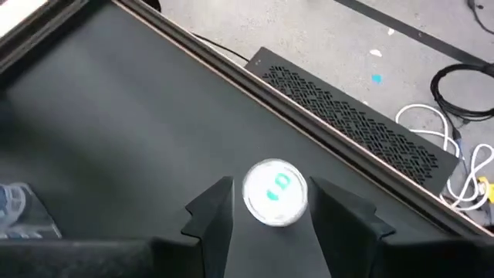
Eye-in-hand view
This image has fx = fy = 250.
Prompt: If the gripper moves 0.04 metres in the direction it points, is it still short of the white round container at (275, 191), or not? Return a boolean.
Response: True

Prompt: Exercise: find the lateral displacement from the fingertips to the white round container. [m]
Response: 0.013 metres to the right.

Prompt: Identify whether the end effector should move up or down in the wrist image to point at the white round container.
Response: Down.

